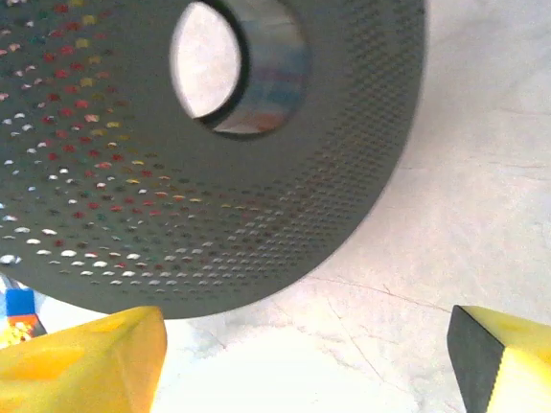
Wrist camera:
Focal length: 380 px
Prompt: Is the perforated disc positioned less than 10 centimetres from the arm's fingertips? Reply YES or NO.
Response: YES.

